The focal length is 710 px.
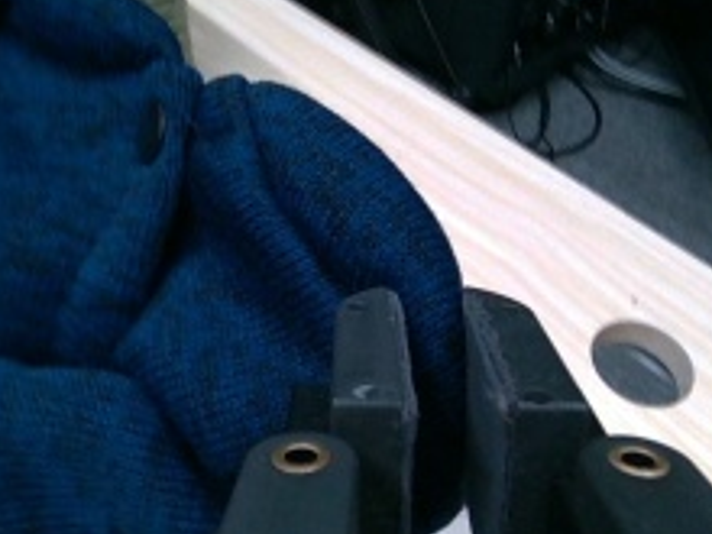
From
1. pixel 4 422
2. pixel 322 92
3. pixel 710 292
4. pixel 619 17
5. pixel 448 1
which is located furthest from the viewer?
pixel 619 17

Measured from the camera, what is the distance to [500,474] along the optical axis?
0.245ft

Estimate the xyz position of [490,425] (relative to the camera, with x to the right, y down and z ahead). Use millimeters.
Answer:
(15, 18, 79)

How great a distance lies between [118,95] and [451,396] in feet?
0.278

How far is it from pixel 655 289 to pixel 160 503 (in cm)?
33.8

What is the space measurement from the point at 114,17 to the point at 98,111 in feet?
0.059

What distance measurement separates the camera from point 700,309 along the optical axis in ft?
1.207

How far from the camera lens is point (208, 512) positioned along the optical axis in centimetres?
9.3

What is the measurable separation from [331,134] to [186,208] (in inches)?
1.10

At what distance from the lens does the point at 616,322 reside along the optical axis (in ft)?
1.175

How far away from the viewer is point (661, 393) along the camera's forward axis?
33.7cm

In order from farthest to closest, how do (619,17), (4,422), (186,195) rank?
(619,17) > (186,195) > (4,422)

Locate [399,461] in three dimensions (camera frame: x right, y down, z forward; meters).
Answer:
(0.005, 0.020, 0.073)

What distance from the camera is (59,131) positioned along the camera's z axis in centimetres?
13.1

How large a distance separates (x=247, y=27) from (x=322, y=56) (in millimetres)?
63

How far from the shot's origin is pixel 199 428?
0.094 meters

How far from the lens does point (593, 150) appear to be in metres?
1.765

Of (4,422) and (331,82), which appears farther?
(331,82)

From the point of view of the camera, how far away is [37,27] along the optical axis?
135 mm

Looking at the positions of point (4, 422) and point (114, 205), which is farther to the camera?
point (114, 205)

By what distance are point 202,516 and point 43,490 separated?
0.021 metres

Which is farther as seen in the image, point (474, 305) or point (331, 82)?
point (331, 82)

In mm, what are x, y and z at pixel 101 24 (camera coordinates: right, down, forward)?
(-47, -45, 133)
